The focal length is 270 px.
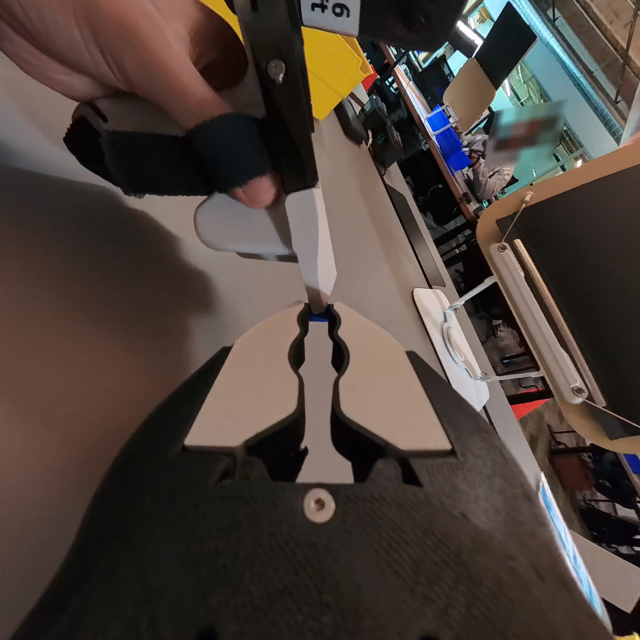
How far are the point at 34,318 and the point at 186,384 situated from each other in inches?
4.11

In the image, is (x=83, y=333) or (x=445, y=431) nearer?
(x=445, y=431)

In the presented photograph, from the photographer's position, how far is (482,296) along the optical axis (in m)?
2.107

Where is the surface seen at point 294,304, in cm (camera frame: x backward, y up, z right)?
(-12.3, 0.7, -1.2)

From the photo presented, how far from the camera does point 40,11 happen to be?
0.285ft

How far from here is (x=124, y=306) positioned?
152 mm

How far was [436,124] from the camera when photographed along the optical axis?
1826 mm

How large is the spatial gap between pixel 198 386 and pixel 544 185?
0.484 m

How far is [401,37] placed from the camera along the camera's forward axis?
0.140 meters

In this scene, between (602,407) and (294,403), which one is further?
(602,407)

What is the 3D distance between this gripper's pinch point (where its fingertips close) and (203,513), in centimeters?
10.8

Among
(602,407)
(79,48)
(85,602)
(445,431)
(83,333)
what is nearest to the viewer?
(85,602)

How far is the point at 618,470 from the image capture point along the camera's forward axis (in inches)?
121.59

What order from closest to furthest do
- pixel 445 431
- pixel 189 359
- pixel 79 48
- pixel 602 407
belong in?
pixel 445 431
pixel 79 48
pixel 189 359
pixel 602 407

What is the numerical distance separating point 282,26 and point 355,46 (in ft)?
1.528

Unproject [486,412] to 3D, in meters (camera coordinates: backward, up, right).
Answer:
(-0.479, -0.164, 0.297)

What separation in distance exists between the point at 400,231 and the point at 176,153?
496 millimetres

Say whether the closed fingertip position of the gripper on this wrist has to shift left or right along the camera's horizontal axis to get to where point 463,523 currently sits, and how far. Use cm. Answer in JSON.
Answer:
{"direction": "right", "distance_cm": 2.6}

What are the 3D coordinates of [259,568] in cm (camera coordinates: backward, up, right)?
(-4.3, -4.0, -1.0)

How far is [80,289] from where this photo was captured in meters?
0.141

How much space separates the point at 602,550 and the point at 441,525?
295.3 cm

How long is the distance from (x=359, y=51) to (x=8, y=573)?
618mm

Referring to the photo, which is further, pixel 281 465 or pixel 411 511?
pixel 281 465

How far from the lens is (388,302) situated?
0.384 m

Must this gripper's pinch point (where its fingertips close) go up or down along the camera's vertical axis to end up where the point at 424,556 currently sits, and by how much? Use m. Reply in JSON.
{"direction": "down", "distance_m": 0.046}

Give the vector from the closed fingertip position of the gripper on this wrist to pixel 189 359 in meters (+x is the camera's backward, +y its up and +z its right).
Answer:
(-0.020, -0.031, -0.080)

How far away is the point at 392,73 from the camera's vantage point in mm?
1805
